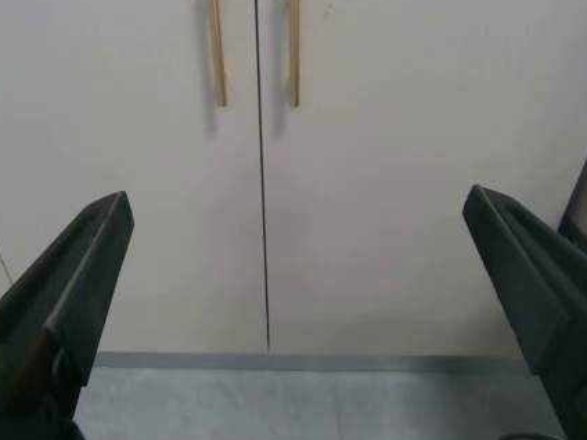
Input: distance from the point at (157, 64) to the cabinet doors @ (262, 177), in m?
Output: Around 0.185 metres.
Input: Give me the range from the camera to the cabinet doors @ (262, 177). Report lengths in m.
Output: Around 0.585 metres.
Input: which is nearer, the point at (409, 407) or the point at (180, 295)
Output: The point at (180, 295).
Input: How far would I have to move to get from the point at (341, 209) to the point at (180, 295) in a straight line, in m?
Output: Around 0.287 metres.
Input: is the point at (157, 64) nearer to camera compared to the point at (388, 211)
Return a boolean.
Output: True
